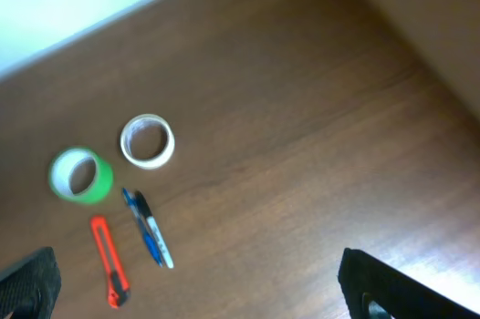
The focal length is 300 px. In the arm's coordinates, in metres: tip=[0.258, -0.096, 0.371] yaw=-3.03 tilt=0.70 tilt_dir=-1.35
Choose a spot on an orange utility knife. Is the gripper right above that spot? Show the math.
Orange utility knife: at (118, 290)
Where the gripper would land: (225, 240)
Gap right in the image ~ -0.168 m
Gap up in the image ~ -0.077 m
Image right, in the arm's axes = (cos(yaw), sin(yaw)) = (cos(-3.03), sin(-3.03)) = (-0.994, -0.111)
Image up, in the arm's axes = (-sin(yaw), cos(yaw)) = (0.111, -0.994)
Move = gap right * image right + gap up * image up = -0.168 * (-0.994, -0.111) + (-0.077) * (0.111, -0.994) = (0.158, 0.095) m
New position = tip + move = (0.258, -0.096) + (0.158, 0.095) = (0.416, -0.001) m
Distance to move = sqrt(0.158**2 + 0.095**2) = 0.184 m
Lined up (within 0.02 m)? 0.184 >= 0.02, so no
